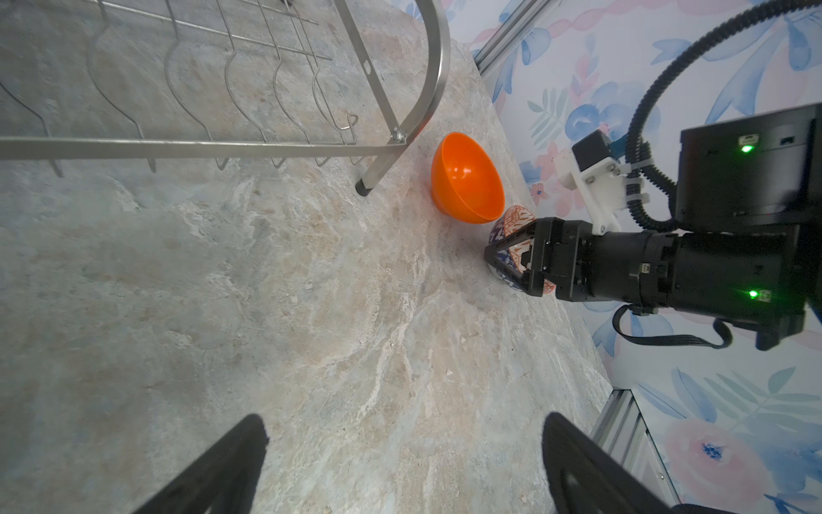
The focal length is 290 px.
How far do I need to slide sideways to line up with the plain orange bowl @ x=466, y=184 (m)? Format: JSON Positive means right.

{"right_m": 0.084}

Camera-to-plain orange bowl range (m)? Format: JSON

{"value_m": 0.388}

